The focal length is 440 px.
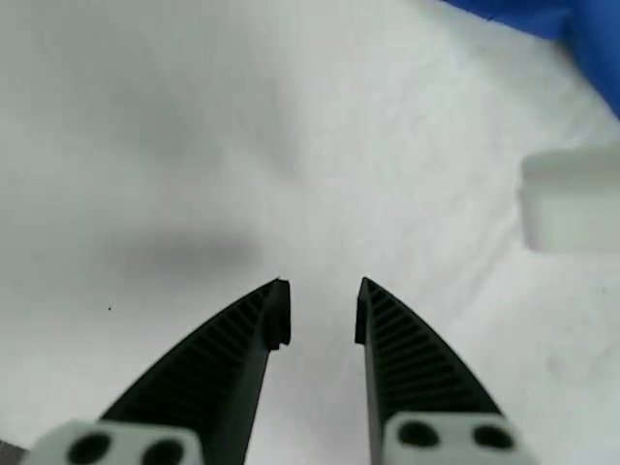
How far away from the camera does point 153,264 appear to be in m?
0.17

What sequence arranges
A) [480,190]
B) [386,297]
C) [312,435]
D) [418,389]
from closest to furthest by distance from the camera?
[418,389]
[386,297]
[480,190]
[312,435]

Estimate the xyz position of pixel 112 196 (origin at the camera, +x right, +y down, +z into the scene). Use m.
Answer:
(-0.070, -0.013, 0.157)

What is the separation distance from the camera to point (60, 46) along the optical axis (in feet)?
0.45

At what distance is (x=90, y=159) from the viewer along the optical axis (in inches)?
5.98

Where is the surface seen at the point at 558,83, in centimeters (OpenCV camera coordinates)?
(7.9, -4.7, 13.9)

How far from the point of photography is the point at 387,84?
0.460ft

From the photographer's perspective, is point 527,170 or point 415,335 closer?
point 415,335

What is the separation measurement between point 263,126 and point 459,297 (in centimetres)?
9.7

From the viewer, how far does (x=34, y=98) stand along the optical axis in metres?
0.14

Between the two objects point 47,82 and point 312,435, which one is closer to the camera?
point 47,82

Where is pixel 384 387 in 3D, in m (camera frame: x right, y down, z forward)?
(0.015, 0.031, 0.088)

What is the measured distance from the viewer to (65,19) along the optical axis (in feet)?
0.44

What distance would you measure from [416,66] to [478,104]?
2.4 cm

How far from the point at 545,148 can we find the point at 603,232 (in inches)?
1.52

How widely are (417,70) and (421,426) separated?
0.11 m

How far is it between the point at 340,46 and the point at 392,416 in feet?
0.35

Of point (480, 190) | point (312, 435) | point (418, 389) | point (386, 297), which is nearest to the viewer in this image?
point (418, 389)

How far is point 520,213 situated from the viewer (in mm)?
155

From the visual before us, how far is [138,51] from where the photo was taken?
13.8cm

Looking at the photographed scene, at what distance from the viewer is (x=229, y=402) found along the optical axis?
0.282ft

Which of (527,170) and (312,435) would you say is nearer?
(527,170)

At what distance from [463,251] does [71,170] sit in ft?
0.47
